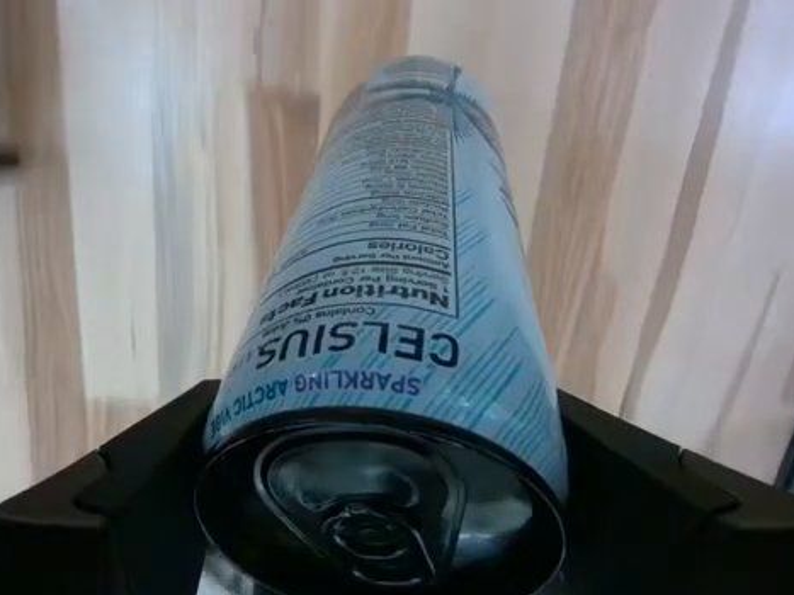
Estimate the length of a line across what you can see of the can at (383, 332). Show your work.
Real span ≈ 4.8 cm
Endpoints: (246, 331), (541, 335)
Span in pixels = √((541 - 246)² + (335 - 331)²) = 295 px
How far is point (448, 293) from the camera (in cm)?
8.3
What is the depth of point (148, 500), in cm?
6.7
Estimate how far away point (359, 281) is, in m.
0.09
